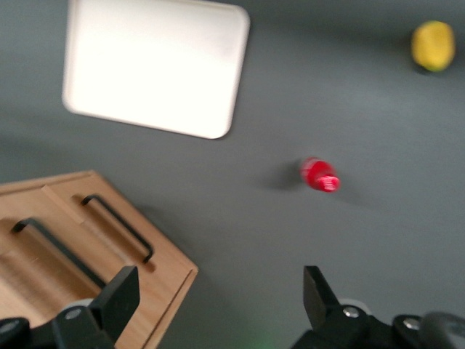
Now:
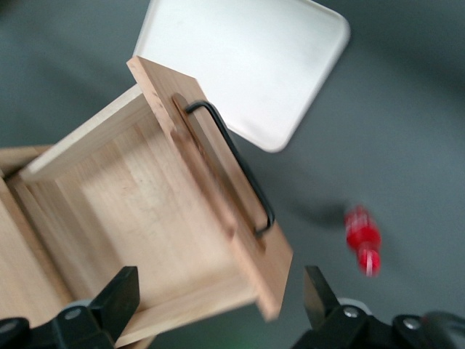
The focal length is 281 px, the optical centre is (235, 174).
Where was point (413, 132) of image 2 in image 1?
[327, 82]
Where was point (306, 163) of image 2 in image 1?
[252, 137]
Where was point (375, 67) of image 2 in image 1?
[278, 40]
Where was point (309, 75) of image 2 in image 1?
[227, 62]
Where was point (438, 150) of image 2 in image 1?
[352, 90]
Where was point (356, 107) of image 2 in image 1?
[276, 76]
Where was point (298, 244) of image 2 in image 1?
[272, 214]
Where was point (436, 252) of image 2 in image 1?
[384, 175]
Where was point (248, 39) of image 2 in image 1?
[166, 48]
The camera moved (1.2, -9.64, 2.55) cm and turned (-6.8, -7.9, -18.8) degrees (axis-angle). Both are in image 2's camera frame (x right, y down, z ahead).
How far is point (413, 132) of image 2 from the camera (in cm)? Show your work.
Match in image 1: (327, 82)
Lens distortion: small
Corrected for the turn = (327, 82) rotated by (6.8, 7.9, 18.8) degrees = (411, 82)
Disparity in y = 82 - 132 = -50 px
Pixels from centre = 82 - 174 = -92 px
Depth = (focal length × move down - pixels from centre × move ahead) / disparity = (281 × (-9.64) - (-92) × 2.55) / (-50) = (-2708.84 - (-234.6)) / (-50) = -2474.24 / (-50) = 49.5 cm
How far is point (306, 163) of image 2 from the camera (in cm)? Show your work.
Match in image 1: (252, 137)
Lens distortion: small
Corrected for the turn = (252, 137) rotated by (6.8, 7.9, 18.8) degrees = (309, 116)
Disparity in y = 116 - 163 = -47 px
Pixels from centre = 116 - 174 = -58 px
Depth = (focal length × move down - pixels from centre × move ahead) / disparity = (281 × (-9.64) - (-58) × 2.55) / (-47) = (-2708.84 - (-147.9)) / (-47) = -2560.94 / (-47) = 54.5 cm
